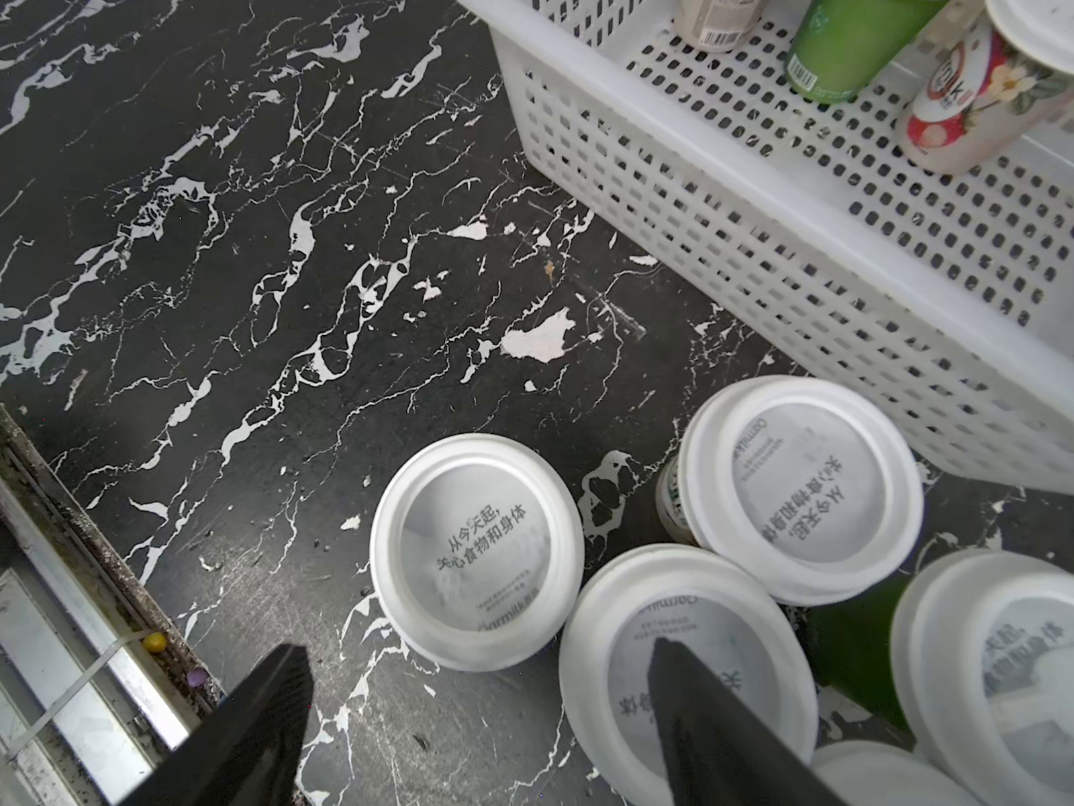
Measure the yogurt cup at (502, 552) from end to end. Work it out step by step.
Real size ≈ 6.8 cm
Opposite edges: (370, 552), (582, 552)
Size in the image = 582 - 370 = 212 px
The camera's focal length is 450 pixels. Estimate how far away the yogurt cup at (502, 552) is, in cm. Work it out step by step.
Distance = focal length * real size / size in the image = 450 * 6.8 / 212 = 14.4 cm
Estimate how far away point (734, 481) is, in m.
0.153
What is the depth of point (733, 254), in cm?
19.3
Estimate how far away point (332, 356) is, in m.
0.244
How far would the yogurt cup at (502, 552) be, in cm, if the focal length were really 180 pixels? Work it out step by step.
Distance = focal length * real size / size in the image = 180 * 6.8 / 212 = 5.8 cm
